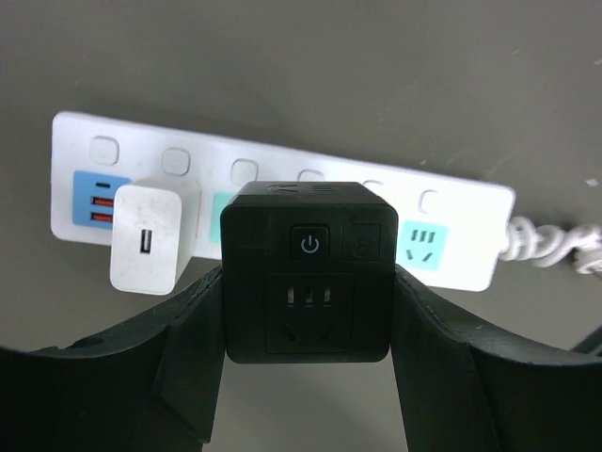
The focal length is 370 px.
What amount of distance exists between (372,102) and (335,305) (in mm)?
179

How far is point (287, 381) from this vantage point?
0.30m

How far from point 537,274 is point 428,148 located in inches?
5.78

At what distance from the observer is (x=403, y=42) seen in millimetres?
249

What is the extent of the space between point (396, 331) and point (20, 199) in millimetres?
262

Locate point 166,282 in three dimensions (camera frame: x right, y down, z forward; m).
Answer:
(-0.071, 0.029, 0.187)

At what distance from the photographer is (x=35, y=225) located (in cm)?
25.2

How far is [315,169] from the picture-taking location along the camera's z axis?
0.24 meters

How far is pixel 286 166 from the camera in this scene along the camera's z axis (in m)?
0.23

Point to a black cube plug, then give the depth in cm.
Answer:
(306,282), 12.2 cm

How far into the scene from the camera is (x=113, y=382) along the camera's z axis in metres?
0.06

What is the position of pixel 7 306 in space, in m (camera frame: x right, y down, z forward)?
(-0.217, 0.058, 0.264)

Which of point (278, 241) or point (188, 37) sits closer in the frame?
point (278, 241)

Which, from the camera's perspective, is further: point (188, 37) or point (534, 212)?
point (534, 212)

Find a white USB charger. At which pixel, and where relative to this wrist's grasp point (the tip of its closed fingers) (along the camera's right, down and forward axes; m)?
(153, 237), offset (-0.076, -0.014, 0.031)

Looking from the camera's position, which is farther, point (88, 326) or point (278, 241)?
point (88, 326)

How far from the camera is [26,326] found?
26.9 cm

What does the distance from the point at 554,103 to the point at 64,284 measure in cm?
38.5

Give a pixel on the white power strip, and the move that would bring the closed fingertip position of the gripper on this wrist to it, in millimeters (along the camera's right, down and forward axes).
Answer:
(451, 235), offset (101, -13, 107)

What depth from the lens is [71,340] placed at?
0.905 ft
